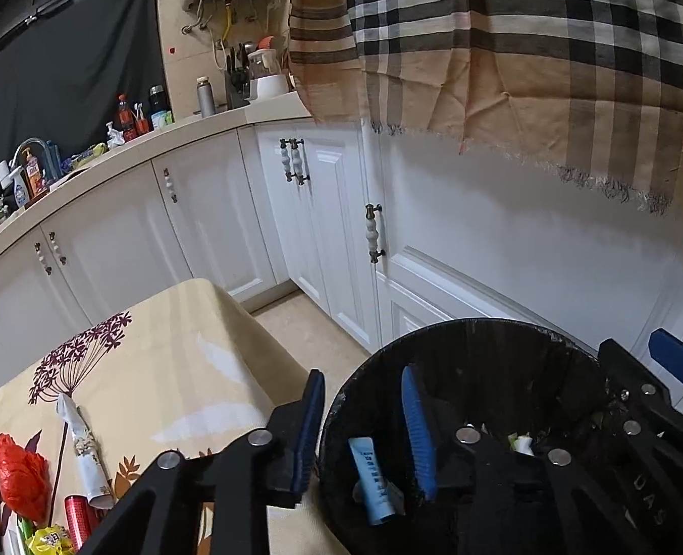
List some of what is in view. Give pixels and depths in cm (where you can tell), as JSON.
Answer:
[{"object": "black round trash bin", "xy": [480, 328], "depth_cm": 29.6}, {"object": "plaid cloth", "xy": [535, 63], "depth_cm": 17.4}, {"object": "table", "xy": [171, 346], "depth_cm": 22.1}, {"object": "white tube", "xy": [80, 447]}, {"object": "light blue tube", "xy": [373, 479], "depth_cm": 22.2}, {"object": "red can", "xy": [75, 514]}]

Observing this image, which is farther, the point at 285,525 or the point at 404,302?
the point at 404,302

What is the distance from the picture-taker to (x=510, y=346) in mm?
285

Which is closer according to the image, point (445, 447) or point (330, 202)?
point (445, 447)

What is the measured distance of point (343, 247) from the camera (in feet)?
2.390

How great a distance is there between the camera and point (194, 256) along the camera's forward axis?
99.3 centimetres

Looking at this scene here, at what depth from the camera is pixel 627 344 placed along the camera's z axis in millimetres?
229

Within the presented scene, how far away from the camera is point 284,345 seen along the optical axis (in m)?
1.086

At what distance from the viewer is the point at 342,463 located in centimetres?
22.8

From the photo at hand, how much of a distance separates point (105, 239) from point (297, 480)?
1.047 meters

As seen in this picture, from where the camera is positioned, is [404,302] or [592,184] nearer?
[592,184]

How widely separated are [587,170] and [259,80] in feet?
3.776

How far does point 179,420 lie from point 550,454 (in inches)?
7.72

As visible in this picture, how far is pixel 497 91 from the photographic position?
21.9cm

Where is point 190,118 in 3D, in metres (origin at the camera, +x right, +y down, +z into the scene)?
(-0.715, -0.751, 1.187)

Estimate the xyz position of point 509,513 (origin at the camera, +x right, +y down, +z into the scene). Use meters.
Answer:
(0.035, 0.050, 0.044)

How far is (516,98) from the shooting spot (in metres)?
0.209

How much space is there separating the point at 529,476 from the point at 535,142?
0.862 ft
